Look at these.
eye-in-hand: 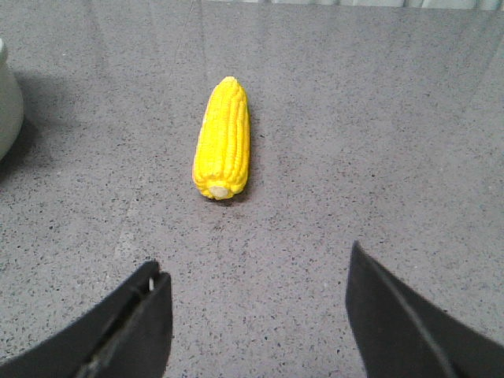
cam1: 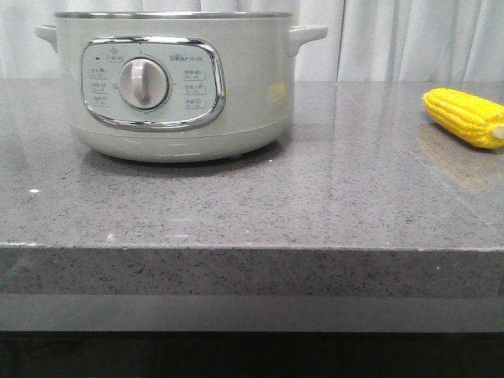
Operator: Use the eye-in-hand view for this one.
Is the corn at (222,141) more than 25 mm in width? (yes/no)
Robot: yes
